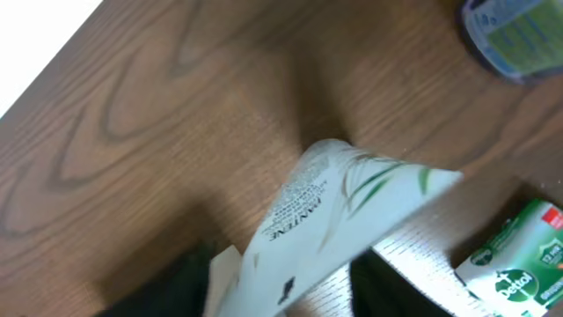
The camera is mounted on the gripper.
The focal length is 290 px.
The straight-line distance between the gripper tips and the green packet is twenty-one centimetres.
